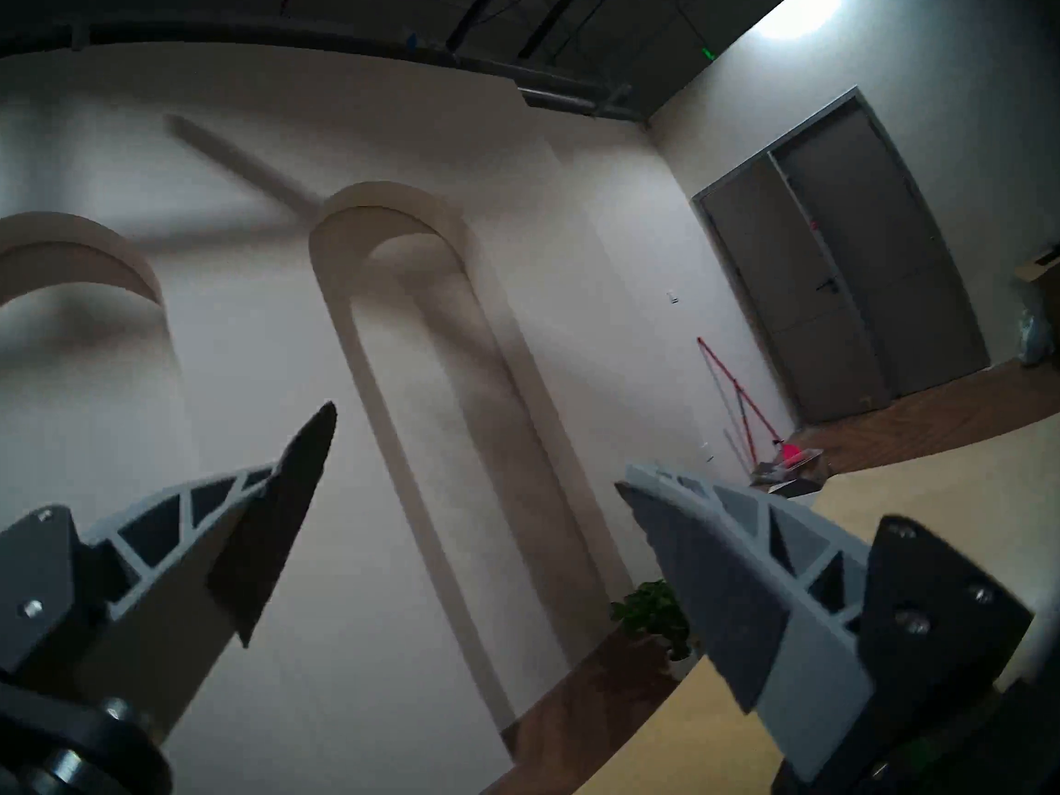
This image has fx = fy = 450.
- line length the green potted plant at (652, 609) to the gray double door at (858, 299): 285.2 centimeters
